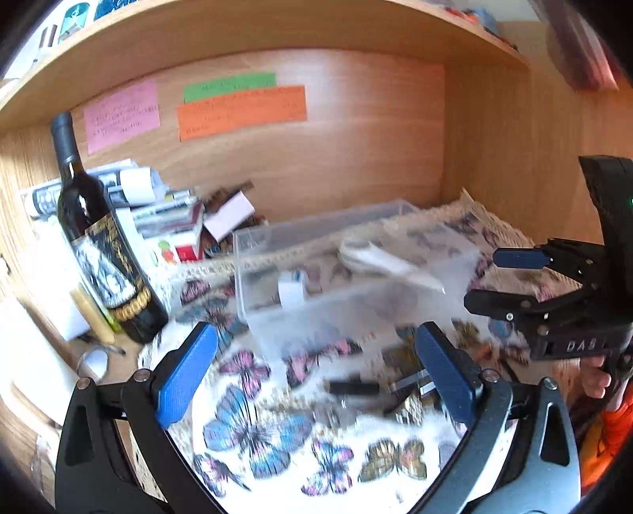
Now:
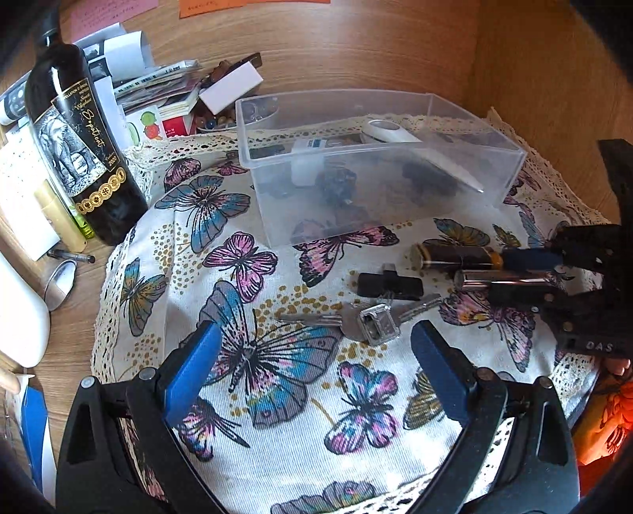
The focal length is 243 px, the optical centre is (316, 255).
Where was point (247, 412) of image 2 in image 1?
[250, 469]
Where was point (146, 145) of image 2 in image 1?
[164, 267]
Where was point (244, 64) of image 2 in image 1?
[237, 194]
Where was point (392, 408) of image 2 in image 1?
[349, 469]
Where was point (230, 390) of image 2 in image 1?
[239, 456]
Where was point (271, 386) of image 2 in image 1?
[266, 453]
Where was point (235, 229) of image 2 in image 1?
[239, 346]
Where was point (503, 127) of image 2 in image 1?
[474, 207]
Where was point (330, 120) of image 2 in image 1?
[314, 239]
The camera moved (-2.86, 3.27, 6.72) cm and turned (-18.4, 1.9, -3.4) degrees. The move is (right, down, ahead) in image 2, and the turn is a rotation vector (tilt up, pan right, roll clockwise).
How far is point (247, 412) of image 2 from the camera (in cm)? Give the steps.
Match in image 1: (250, 469)
Lens distortion: too large to triangulate
Depth by eye ≈ 10.2 cm
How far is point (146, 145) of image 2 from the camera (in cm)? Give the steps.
Match in image 1: (164, 267)
Lens distortion: too large to triangulate
Depth by eye ≈ 18.8 cm
